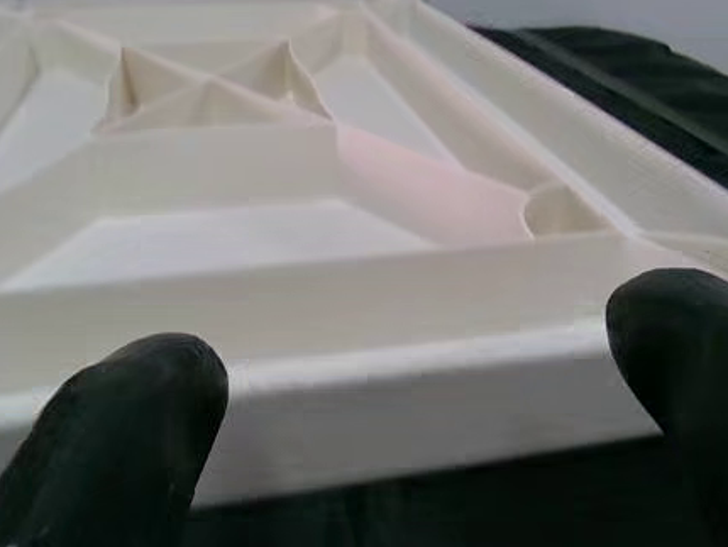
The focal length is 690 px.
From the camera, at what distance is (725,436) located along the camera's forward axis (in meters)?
0.075

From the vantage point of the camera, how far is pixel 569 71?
485 mm

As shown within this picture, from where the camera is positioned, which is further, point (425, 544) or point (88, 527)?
point (425, 544)

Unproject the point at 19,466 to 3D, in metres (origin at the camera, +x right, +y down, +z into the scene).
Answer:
(-0.032, 0.018, 0.064)

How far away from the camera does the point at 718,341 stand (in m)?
0.077

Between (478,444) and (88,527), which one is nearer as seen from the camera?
(88,527)

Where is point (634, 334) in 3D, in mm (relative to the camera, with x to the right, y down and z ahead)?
(37, 8, 94)

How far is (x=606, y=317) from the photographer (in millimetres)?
105

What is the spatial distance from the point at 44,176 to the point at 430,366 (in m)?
0.165

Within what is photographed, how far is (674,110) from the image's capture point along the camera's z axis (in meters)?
0.420

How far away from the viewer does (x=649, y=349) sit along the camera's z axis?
9.0 centimetres

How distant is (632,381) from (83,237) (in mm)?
202

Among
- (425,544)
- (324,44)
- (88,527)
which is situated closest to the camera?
(88,527)

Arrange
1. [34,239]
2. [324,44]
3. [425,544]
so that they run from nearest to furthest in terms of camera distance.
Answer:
[425,544] → [34,239] → [324,44]

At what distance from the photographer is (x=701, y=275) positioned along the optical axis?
92 millimetres

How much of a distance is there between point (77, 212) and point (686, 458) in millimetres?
223

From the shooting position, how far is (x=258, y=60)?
0.386m

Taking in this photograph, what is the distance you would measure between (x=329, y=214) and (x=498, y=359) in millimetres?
133

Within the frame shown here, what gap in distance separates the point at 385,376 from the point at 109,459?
84mm

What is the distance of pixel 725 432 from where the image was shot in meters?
0.075

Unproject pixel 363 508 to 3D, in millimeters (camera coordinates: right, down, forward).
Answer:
(0, 54, 157)

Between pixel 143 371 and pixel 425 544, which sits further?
pixel 425 544
